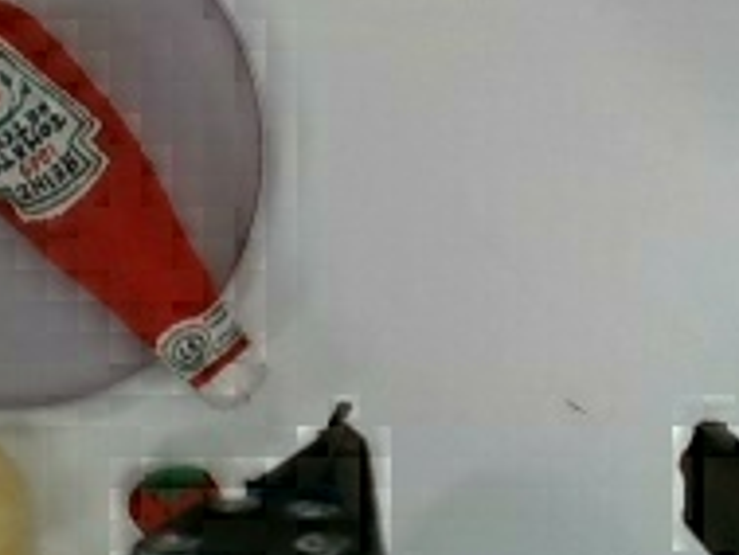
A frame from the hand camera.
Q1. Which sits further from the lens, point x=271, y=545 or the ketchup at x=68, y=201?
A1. ketchup at x=68, y=201

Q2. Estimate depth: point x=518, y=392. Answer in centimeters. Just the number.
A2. 57.9

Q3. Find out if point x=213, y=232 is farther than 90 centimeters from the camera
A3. No.

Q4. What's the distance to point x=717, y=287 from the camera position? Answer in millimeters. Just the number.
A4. 588

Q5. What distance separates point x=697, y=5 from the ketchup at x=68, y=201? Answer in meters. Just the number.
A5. 0.312

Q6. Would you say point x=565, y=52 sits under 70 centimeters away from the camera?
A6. Yes.

